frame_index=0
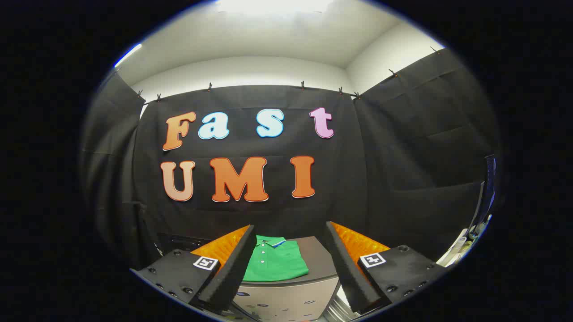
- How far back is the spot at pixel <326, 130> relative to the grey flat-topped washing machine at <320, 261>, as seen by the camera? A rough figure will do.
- 0.9 m, approximately.
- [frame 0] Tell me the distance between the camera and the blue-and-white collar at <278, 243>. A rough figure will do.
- Around 0.5 m.
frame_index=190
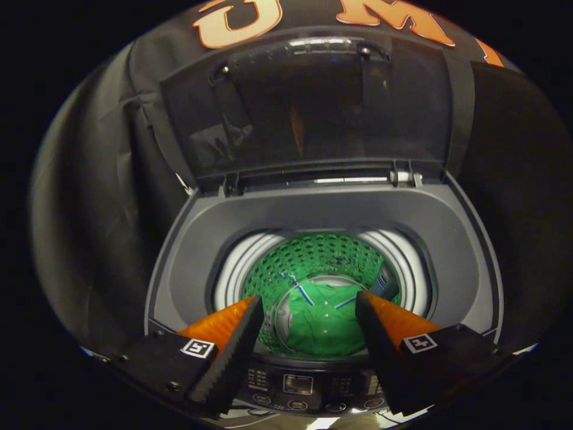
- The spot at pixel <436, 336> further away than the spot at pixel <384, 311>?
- nope
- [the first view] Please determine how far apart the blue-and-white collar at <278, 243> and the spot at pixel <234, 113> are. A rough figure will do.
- About 1.2 m, straight-line.
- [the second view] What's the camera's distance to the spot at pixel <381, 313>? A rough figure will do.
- The camera is 0.1 m from the spot at pixel <381, 313>.
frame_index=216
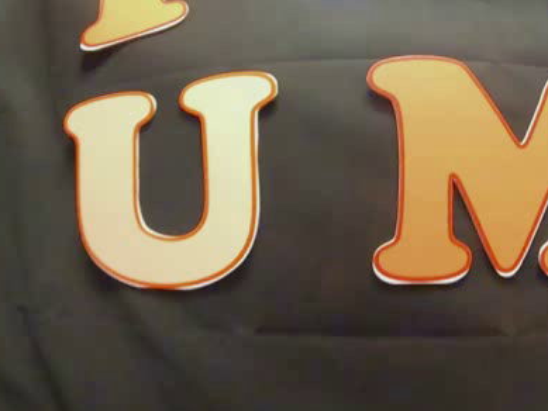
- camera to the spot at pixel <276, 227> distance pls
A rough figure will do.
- 0.6 m from the camera.
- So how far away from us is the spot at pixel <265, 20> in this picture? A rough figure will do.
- Maybe 0.6 m.
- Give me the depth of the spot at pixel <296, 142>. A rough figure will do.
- 0.6 m.
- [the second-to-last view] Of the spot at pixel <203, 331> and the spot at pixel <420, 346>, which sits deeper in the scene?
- It's the spot at pixel <203, 331>.
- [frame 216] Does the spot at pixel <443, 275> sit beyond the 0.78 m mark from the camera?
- nope
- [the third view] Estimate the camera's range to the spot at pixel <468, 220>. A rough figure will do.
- Depth: 0.5 m.
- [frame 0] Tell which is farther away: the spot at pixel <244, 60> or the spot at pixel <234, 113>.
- The spot at pixel <244, 60> is more distant.
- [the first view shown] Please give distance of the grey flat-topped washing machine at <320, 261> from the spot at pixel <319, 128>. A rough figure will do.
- They're about 1.2 m apart.
